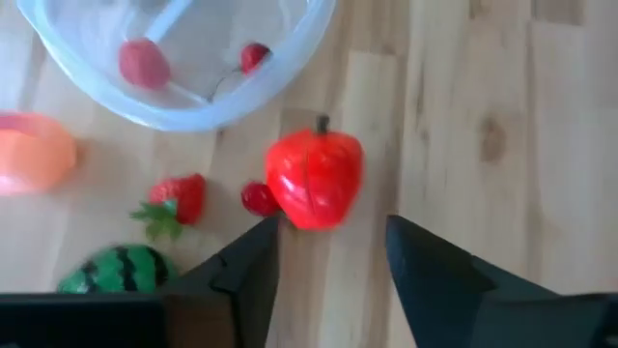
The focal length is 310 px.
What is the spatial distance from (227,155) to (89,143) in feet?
0.319

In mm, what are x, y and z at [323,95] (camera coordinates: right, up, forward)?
(9, 59, 224)

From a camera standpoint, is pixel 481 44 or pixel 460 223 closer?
pixel 460 223

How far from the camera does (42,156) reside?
0.181m

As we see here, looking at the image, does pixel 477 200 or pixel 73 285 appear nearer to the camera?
pixel 73 285

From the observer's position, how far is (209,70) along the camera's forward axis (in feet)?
0.740

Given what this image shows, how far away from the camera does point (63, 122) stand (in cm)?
21.8

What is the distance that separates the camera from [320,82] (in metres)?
0.226

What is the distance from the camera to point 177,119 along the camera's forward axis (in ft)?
0.716

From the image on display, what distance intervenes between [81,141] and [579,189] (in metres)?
0.350

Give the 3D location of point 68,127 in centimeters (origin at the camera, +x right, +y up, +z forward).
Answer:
(-17.1, 3.5, 21.8)

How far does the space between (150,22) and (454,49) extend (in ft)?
0.747

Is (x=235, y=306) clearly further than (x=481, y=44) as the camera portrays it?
No

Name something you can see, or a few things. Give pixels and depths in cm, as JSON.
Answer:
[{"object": "tupperware", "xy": [289, 58], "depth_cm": 22.8}, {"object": "red tomato", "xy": [314, 179], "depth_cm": 16.9}]

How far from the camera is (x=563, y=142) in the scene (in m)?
0.222

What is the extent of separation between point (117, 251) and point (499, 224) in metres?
0.236

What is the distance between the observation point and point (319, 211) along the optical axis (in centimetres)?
17.5

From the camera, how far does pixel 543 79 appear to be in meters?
0.229
